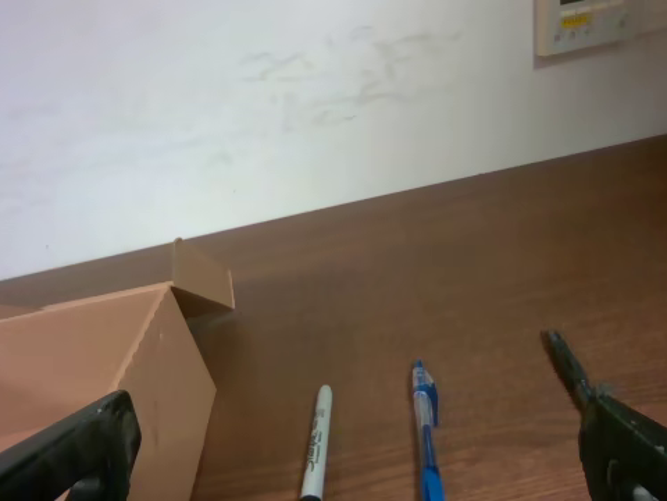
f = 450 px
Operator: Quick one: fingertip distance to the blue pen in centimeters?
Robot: roughly 23.2 cm
